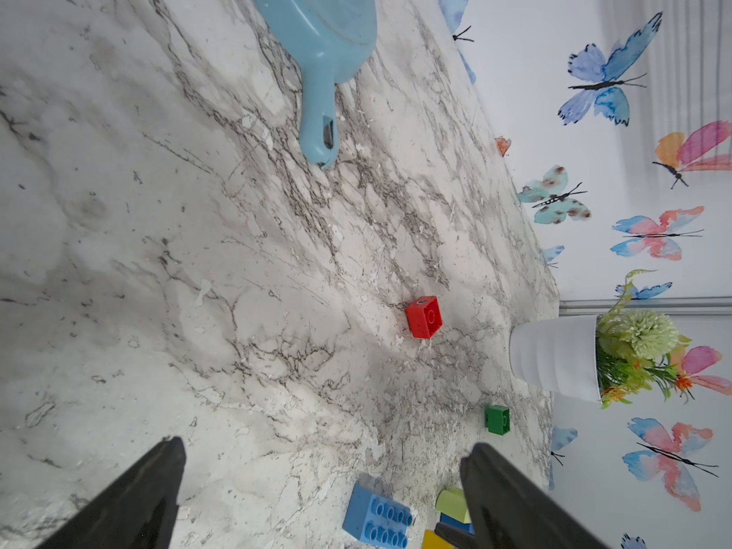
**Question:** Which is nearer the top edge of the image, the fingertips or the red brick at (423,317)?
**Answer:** The red brick at (423,317).

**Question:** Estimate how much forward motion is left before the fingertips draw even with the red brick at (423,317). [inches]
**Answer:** 7.7 inches.

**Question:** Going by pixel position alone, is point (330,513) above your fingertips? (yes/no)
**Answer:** No.

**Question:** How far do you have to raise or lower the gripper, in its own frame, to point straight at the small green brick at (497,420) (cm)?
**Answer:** Down by 27.2 centimetres.

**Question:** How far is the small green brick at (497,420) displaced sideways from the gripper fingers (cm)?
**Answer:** Right by 24.9 centimetres.

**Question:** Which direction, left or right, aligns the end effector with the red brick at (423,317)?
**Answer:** Right.

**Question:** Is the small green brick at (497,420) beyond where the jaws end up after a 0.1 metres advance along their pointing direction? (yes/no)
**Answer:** Yes.

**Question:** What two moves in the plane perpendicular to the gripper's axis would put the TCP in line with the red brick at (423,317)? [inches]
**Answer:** Right by 4.1 inches, then down by 3.2 inches.

